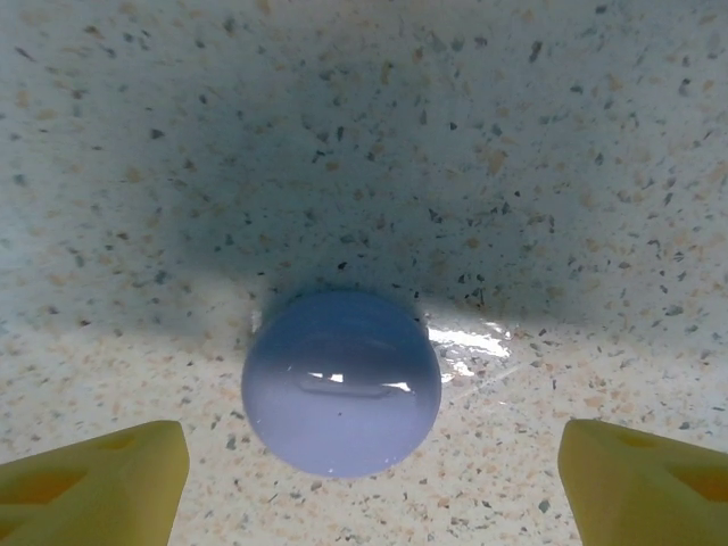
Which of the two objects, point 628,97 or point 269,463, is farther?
point 269,463

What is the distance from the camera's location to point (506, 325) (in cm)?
11.8

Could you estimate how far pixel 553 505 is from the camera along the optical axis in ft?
0.461

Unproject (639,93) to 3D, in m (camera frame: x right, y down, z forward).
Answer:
(0.062, -0.041, 0.099)

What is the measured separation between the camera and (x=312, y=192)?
10.6cm

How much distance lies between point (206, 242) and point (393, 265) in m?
0.047

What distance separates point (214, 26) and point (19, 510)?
0.092 meters

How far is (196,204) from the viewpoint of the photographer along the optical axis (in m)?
0.106

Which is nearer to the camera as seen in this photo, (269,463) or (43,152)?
(43,152)

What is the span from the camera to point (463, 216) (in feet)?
0.355

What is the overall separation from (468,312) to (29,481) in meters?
0.096

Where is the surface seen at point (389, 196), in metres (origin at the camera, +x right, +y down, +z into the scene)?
(0.006, -0.019, 0.106)

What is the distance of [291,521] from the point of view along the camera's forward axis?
0.142 meters

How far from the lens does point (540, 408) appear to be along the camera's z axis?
12.8 cm

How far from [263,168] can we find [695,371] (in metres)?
0.129

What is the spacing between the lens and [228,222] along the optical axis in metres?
0.108
